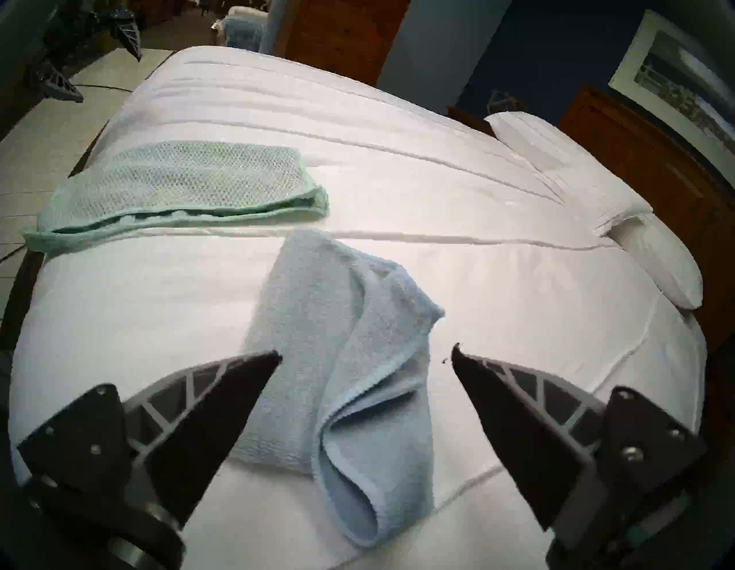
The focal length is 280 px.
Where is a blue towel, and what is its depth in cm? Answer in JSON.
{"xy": [346, 357], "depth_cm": 14.6}
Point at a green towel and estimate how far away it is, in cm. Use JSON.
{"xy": [178, 179], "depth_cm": 23.2}
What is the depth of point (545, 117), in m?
1.760
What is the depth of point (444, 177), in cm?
49.7
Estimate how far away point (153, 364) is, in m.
0.134
